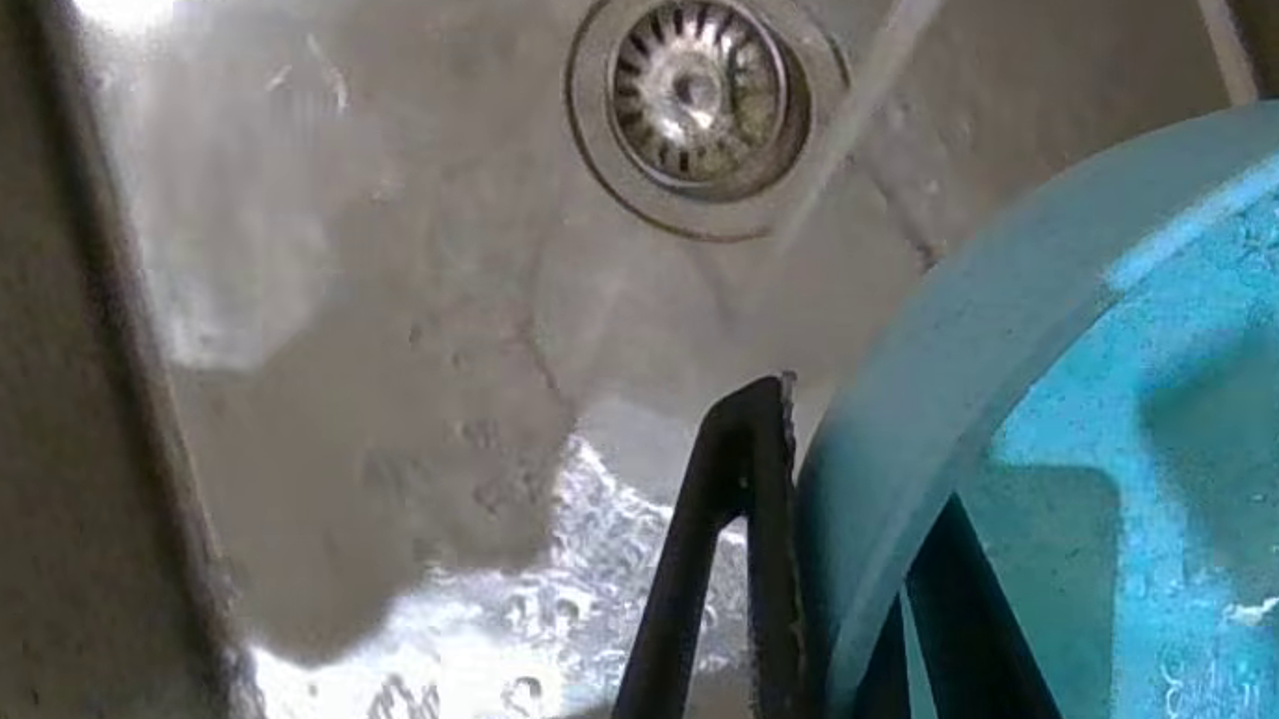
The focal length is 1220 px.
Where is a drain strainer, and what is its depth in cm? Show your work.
Location: (707, 65)
Edge pixels: (581, 30), (801, 149)
Size in the image = √((801 − 581)² + (149 − 30)²) = 250 px
Actual size ≈ 9.8 cm
Distance from the camera = focal length × actual size / size in the image = 1220 × 9.8 / 250 = 47.8 cm
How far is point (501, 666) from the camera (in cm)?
43.9
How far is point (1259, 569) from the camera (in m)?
0.16
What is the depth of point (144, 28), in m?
0.44
